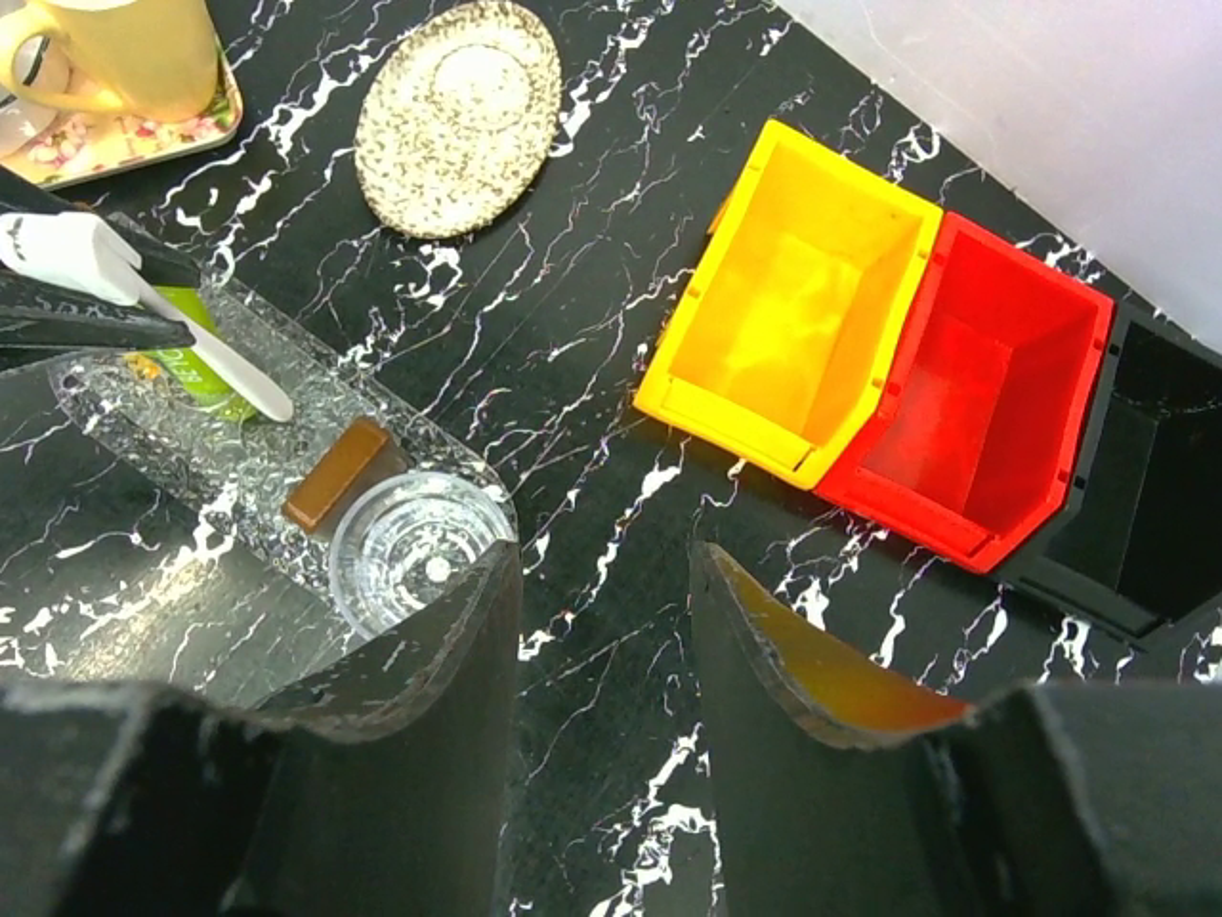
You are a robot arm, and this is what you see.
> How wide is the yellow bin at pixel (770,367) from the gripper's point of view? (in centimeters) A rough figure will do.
12 centimeters
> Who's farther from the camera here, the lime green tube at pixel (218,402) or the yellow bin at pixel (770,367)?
the yellow bin
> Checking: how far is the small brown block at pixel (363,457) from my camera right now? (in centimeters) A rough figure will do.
35 centimeters
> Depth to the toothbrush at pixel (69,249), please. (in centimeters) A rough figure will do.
18 centimeters
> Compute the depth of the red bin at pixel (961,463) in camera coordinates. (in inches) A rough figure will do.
20 inches
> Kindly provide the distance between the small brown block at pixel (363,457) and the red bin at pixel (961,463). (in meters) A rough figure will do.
0.38 meters
